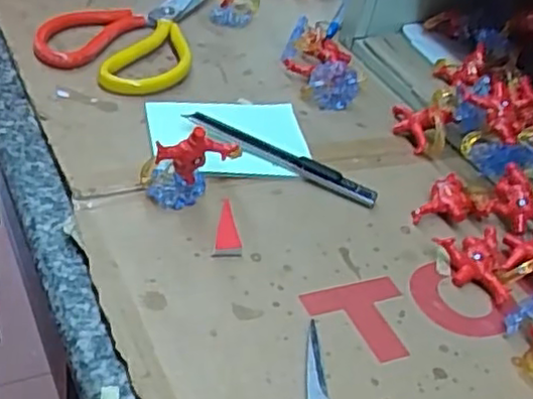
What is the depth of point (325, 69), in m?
0.498
